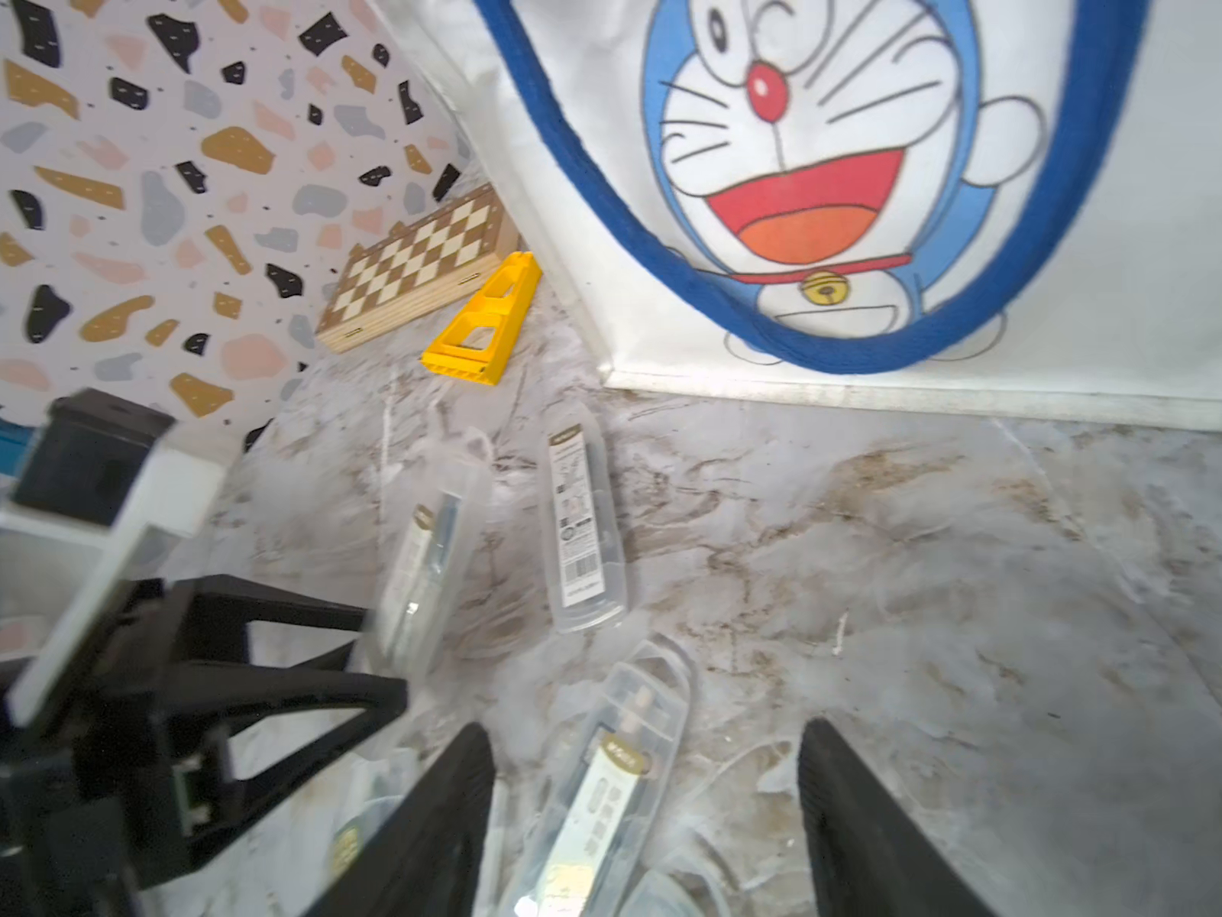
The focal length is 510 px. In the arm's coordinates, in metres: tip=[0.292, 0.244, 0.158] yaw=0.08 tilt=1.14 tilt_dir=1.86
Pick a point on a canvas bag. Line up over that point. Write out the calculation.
Canvas bag: at (1046, 208)
Spot straight below the gripper: (801, 807)
Error right in the picture ≈ 0.105 m
Error up in the picture ≈ 0.107 m
Picture right, in the arm's axes = (cos(yaw), sin(yaw)) = (cos(0.08), sin(0.08)) = (0.997, 0.080)
Picture up, in the arm's axes = (-sin(yaw), cos(yaw)) = (-0.080, 0.997)
Move = error right × picture right + error up × picture up = 0.105 × (0.997, 0.080) + 0.107 × (-0.080, 0.997) = (0.096, 0.115) m
Goal = tip + move = (0.292, 0.244) + (0.096, 0.115) = (0.388, 0.359) m
Distance to move = √(0.096² + 0.115²) = 0.150 m
Lined up already (within 0.02 m)? 0.150 ≥ 0.02, so no
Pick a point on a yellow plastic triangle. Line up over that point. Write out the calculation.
Yellow plastic triangle: at (496, 310)
Spot straight below the gripper: (801, 807)
Error right in the picture ≈ -0.202 m
Error up in the picture ≈ 0.348 m
Picture right, in the arm's axes = (cos(yaw), sin(yaw)) = (cos(0.08), sin(0.08)) = (0.997, 0.080)
Picture up, in the arm's axes = (-sin(yaw), cos(yaw)) = (-0.080, 0.997)
Move = error right × picture right + error up × picture up = -0.202 × (0.997, 0.080) + 0.348 × (-0.080, 0.997) = (-0.229, 0.331) m
Goal = tip + move = (0.292, 0.244) + (-0.229, 0.331) = (0.063, 0.575) m
Distance to move = √((-0.229)² + 0.331²) = 0.402 m
Lined up already (within 0.02 m)? 0.402 ≥ 0.02, so no
